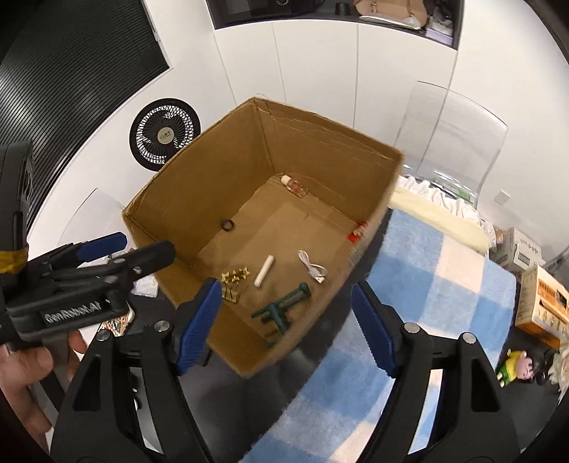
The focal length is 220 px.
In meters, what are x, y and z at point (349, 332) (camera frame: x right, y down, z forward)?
(0.108, 0.179, 0.325)

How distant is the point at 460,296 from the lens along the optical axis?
30.9 cm

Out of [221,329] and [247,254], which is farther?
[247,254]

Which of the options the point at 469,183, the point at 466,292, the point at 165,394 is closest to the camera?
the point at 165,394

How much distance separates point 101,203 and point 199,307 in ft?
2.33

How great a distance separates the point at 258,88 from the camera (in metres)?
1.15

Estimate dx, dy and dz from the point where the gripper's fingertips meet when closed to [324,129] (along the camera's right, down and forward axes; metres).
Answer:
(0.055, -0.174, 0.163)

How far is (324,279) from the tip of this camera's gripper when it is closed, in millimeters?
253

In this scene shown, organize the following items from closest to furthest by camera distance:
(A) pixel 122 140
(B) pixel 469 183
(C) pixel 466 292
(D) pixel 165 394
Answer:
(D) pixel 165 394 → (C) pixel 466 292 → (B) pixel 469 183 → (A) pixel 122 140

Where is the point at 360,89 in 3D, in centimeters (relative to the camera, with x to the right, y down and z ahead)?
(35.5, -64.5, 85.2)

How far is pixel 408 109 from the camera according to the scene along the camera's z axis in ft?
2.06

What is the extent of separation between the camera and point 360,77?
794 mm

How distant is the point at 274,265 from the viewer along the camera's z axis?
393 mm

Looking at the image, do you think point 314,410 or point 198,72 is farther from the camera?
point 198,72

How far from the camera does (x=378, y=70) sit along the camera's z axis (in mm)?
714

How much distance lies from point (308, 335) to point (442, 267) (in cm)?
28.9

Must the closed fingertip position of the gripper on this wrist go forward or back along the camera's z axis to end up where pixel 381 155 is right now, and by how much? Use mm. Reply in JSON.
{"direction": "forward", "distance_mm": 122}

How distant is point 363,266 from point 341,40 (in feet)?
3.04

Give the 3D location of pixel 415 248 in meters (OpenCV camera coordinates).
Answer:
(0.254, 0.046, 0.373)

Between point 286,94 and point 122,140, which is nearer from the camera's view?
point 122,140

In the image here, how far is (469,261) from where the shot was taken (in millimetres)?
335

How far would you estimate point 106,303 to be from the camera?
2.83 inches

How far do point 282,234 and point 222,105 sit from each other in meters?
1.25

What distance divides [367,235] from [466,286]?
0.33m

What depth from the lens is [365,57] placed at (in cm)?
69.0

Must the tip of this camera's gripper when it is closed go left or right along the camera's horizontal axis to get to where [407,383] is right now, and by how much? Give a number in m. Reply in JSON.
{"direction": "right", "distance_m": 0.039}

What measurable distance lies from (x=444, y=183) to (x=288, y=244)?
2.544ft
